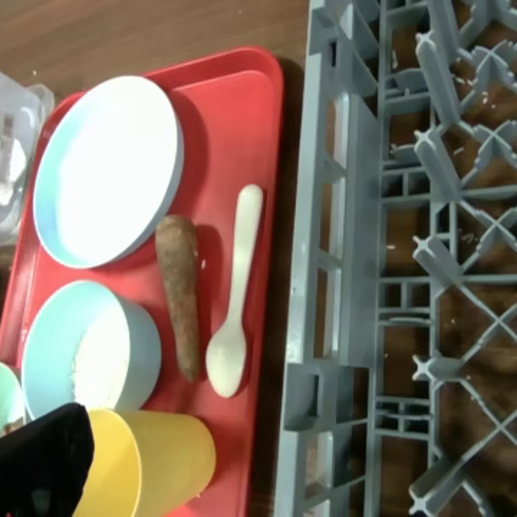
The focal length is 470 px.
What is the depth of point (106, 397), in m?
0.370
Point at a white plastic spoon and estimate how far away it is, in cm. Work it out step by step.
Location: (226, 354)
Edge pixels: (221, 395), (247, 185)
Apparent size = √((247 − 221)² + (395 − 185)²) = 212 px
Actual size ≈ 15.7 cm
Depth = focal length × actual size / apparent size = 470 × 15.7 / 212 = 34.8 cm
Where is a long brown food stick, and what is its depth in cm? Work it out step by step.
Location: (175, 234)
Edge pixels: (176, 216), (178, 366)
Apparent size = √((178 − 176)² + (366 − 216)²) = 150 px
Actual size ≈ 11.4 cm
Depth = focal length × actual size / apparent size = 470 × 11.4 / 150 = 35.7 cm
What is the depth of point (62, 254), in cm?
43.0
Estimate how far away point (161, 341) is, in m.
0.374
